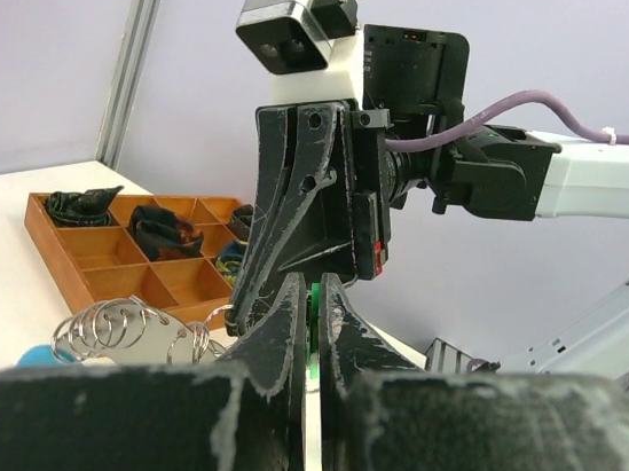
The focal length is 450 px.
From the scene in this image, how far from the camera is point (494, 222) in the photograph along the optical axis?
70.1 centimetres

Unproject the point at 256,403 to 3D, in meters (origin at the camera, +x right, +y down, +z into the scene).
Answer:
(-0.005, 0.015, 0.039)

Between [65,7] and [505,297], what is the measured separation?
82.4cm

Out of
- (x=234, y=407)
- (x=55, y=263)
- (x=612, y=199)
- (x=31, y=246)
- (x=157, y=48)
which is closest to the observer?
(x=234, y=407)

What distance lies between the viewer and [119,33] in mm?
784

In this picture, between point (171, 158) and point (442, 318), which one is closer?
point (442, 318)

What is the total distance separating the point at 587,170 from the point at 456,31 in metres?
0.409

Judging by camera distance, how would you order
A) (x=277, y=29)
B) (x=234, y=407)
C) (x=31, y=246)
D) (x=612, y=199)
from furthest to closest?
(x=31, y=246) > (x=612, y=199) > (x=277, y=29) > (x=234, y=407)

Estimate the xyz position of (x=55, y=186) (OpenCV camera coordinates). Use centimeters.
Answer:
(-41.8, -8.0, 72.0)

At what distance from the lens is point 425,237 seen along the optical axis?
744 mm

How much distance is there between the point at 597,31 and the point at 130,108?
0.793m

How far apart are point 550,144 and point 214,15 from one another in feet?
2.126

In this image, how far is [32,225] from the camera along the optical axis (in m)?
0.582

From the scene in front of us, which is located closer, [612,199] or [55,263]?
[612,199]

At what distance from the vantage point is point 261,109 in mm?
247

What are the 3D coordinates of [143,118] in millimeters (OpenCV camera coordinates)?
(-332, -227, 865)

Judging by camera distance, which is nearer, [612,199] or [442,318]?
[612,199]

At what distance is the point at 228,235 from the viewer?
28.27 inches

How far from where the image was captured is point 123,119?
0.871m

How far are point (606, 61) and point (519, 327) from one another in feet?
1.375

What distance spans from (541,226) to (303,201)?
0.578m

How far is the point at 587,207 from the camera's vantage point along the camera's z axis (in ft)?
1.075

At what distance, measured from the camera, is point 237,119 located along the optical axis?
79.9 centimetres
